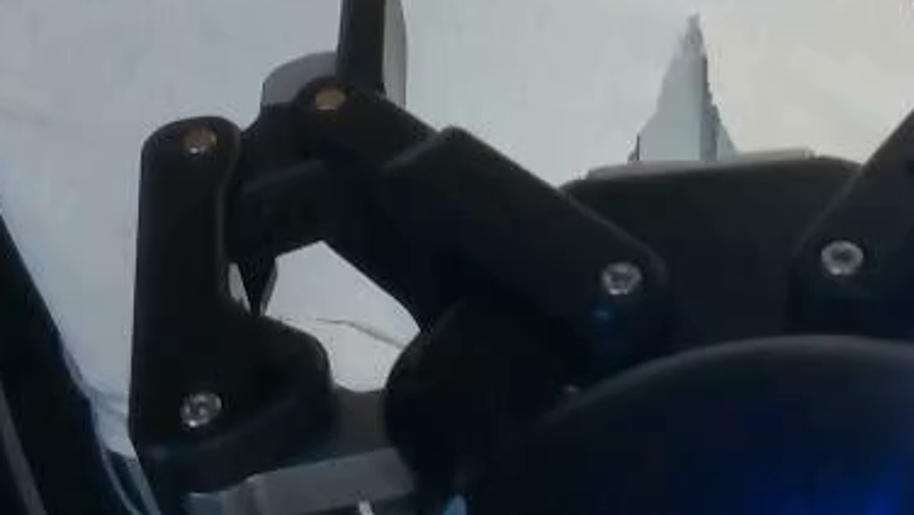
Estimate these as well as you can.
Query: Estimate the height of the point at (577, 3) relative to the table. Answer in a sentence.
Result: Relative to the table, the height of the point at (577, 3) is 0.0 cm.
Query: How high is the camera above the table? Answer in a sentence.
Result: The lens's height over the table is 52.0 cm.
